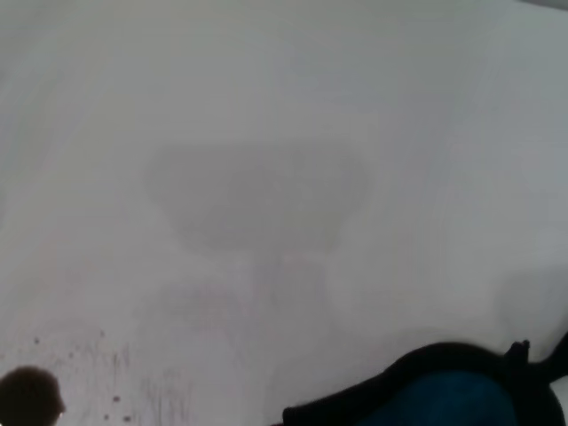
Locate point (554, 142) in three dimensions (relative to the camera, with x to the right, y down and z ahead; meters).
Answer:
(0.135, -0.037, 0.278)

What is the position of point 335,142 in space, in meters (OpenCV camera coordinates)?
(0.024, -0.038, 0.282)

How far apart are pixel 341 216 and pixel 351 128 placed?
52mm

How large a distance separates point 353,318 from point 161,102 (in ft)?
0.532

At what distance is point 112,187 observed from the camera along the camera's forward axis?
28.1 centimetres

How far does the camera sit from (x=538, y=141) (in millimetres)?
279

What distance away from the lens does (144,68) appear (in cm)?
31.8

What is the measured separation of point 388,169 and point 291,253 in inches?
2.61

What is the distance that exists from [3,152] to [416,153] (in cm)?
22.6

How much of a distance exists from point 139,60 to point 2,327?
6.52 inches

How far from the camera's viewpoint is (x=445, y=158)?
275 millimetres

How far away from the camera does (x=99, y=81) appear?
31.9 centimetres

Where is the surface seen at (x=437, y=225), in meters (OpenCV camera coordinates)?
(0.071, 0.006, 0.260)

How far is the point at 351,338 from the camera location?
23.7 centimetres

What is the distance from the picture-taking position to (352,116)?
0.288 meters

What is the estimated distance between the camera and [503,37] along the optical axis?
30.9 centimetres

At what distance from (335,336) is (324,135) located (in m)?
0.107

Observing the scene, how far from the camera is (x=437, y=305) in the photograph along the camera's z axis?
243 mm
